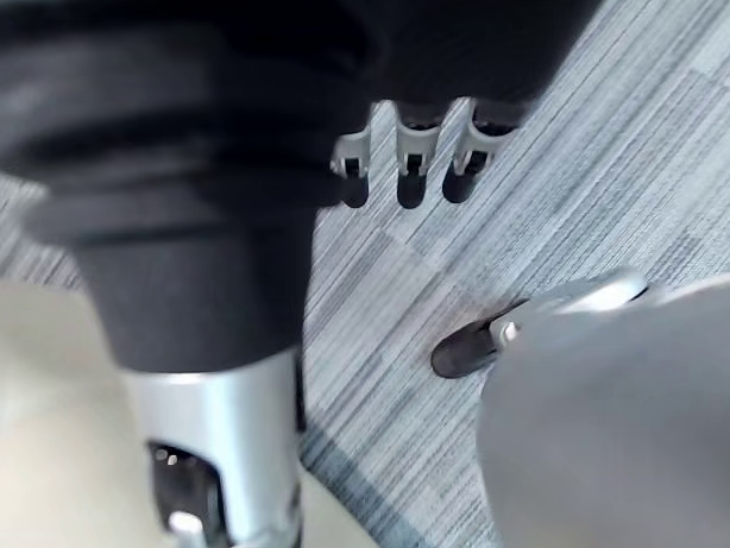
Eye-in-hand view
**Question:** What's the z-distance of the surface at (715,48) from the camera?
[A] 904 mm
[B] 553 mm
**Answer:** [B]

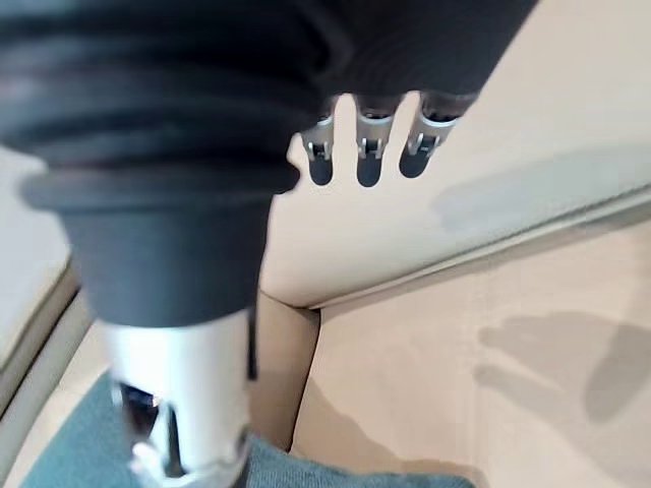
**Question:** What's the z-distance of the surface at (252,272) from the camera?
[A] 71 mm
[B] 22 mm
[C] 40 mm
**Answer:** [A]

